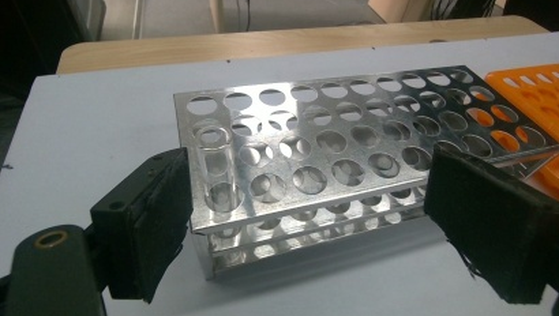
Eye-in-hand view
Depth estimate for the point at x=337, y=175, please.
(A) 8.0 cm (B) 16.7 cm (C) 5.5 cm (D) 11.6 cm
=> B
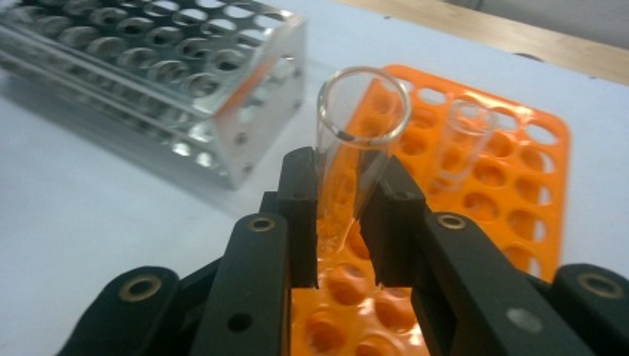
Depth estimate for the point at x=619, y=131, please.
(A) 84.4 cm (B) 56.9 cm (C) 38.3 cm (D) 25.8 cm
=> D
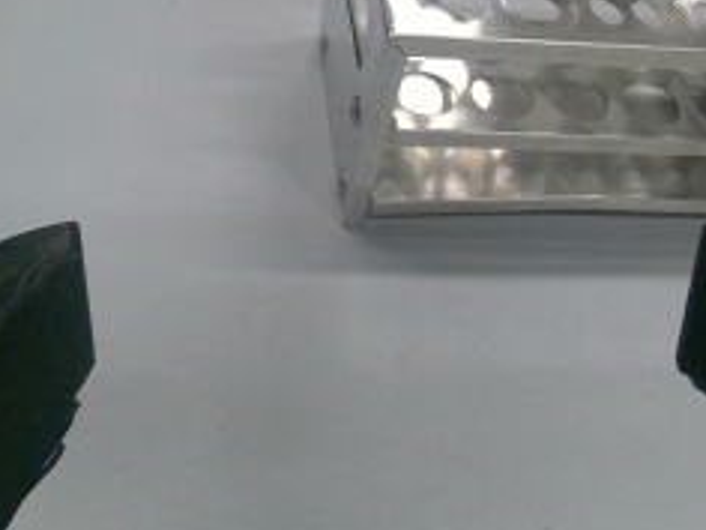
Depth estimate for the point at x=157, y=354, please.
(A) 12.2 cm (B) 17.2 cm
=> B
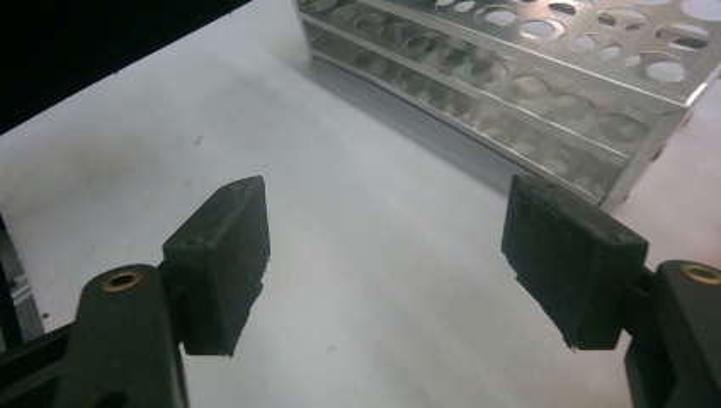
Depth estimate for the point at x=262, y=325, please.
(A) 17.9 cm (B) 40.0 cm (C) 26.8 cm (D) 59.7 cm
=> A
